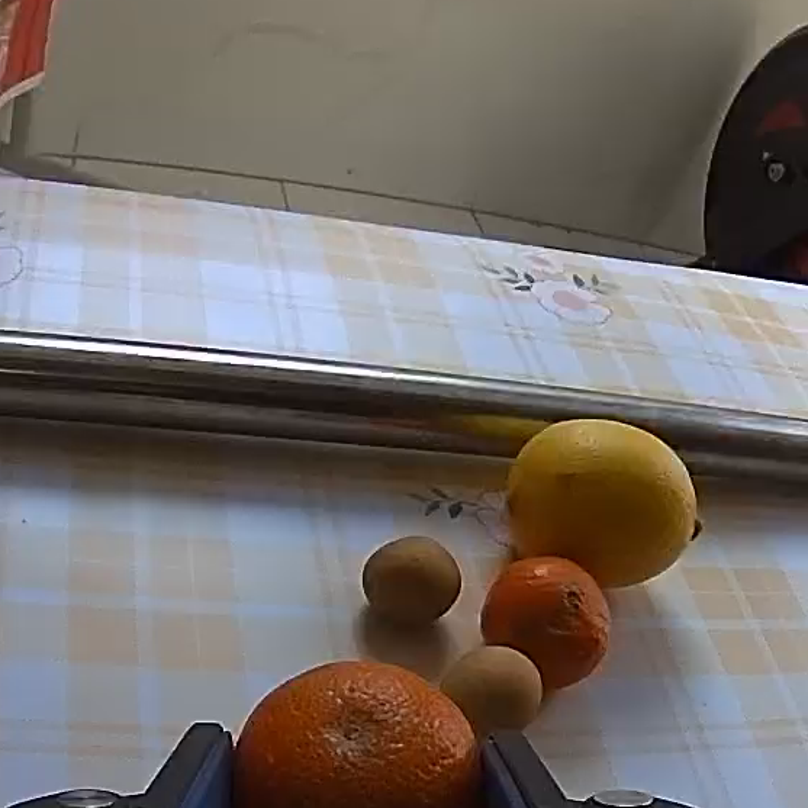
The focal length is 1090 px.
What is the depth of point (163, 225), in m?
0.455
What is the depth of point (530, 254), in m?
0.529
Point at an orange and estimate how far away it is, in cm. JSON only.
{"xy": [357, 773], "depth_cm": 12.9}
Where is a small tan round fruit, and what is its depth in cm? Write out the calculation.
Pixel: (414, 585)
Endpoints: (363, 580), (462, 580)
Size in pixels = 462 - 363 = 99 px
Real size ≈ 2.9 cm
Distance = focal length · real size / size in pixels = 1090 · 2.9 / 99 = 31.9 cm
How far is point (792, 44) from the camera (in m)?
1.296
